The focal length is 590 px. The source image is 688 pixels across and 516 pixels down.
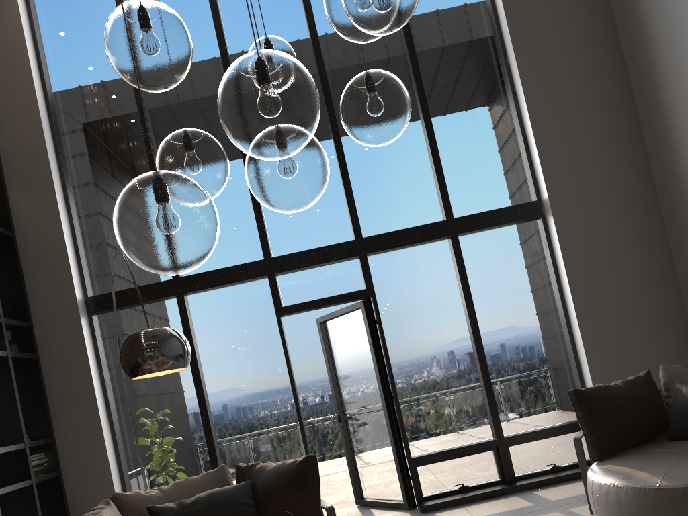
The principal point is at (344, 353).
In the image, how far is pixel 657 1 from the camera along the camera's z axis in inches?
184

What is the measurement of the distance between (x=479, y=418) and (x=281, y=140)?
4458 millimetres

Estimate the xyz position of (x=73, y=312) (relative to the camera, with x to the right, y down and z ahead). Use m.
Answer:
(-2.39, -0.37, 5.20)

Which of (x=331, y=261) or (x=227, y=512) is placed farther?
(x=331, y=261)

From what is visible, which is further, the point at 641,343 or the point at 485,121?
the point at 485,121

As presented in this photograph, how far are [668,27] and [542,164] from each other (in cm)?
133

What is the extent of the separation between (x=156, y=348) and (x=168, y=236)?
1.43 m

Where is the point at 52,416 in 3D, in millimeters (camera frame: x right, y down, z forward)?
(-2561, 548, 5158)

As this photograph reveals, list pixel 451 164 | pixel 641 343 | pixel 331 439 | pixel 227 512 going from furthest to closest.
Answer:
pixel 331 439 > pixel 451 164 > pixel 641 343 > pixel 227 512

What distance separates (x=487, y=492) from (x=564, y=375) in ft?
4.30

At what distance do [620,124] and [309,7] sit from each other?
9.99ft

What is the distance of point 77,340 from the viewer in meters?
5.19

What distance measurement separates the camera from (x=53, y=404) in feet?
16.9

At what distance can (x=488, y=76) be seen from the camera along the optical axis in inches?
219

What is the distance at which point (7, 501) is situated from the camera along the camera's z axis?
464 centimetres

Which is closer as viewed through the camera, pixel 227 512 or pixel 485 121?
pixel 227 512

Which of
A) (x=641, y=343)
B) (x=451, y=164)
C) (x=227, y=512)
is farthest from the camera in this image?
(x=451, y=164)

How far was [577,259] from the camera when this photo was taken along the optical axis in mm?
5214

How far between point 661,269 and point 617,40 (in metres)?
2.10

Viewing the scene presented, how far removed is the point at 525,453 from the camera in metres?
5.38

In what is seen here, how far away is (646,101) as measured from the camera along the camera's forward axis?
511cm

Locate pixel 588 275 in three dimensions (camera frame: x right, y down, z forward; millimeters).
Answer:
(2169, -696, 5208)

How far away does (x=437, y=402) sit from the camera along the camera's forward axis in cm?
542
